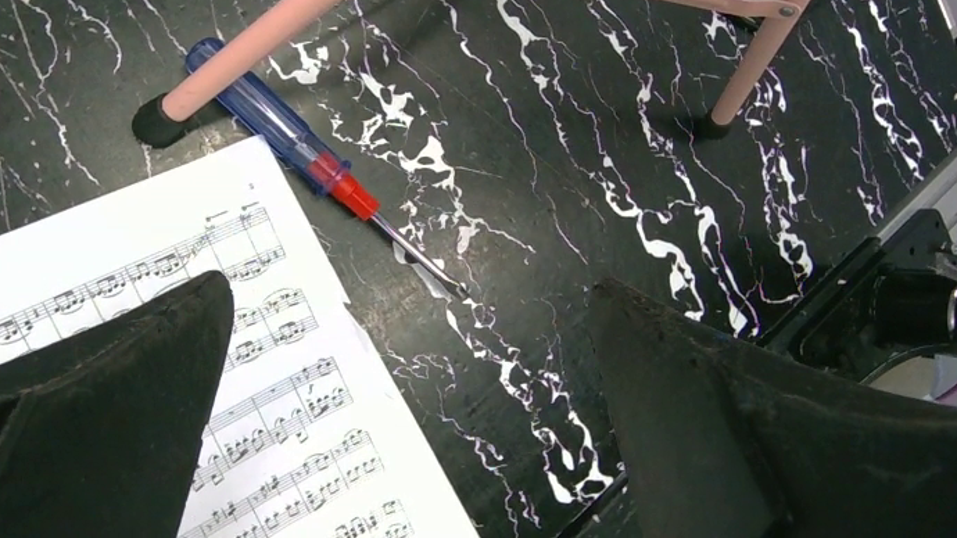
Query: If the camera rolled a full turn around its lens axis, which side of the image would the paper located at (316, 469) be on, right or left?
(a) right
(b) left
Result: b
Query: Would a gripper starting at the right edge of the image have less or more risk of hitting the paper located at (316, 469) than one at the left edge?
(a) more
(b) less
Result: b
